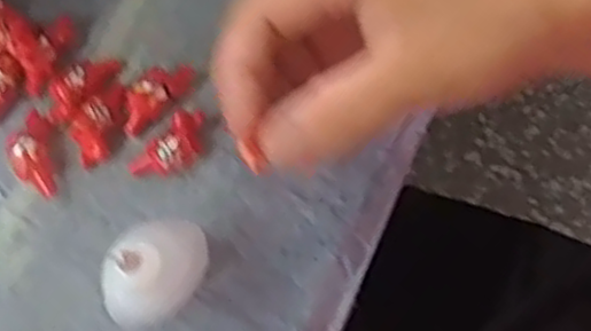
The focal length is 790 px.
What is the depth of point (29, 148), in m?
0.34
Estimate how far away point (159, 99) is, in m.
0.34
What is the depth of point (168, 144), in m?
0.33
